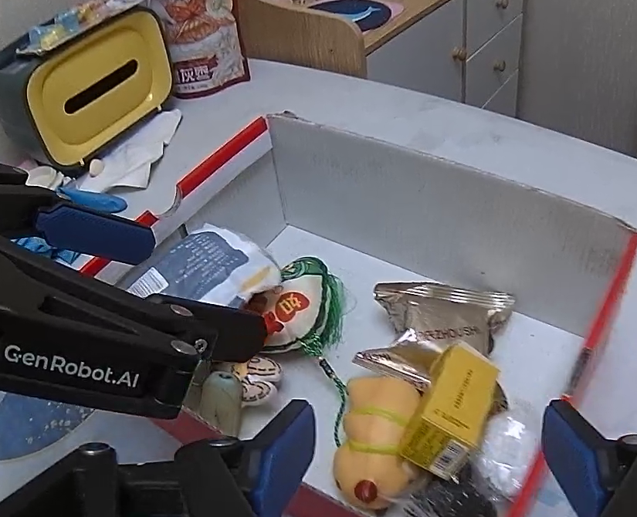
Query: What's the range from the camera to the point at 160,127?
Result: Approx. 64.0 centimetres
Query: Calculate the distance from the point at 160,127 to the point at 235,206.
Result: Approx. 26.9 centimetres
Query: How much deeper does the point at 548,167 sit in the image than the point at 235,206?
Result: Approx. 7.1 centimetres
Query: Depth check: is the point at 446,305 in front of the point at 610,273 from the camera's point of view?
Result: No
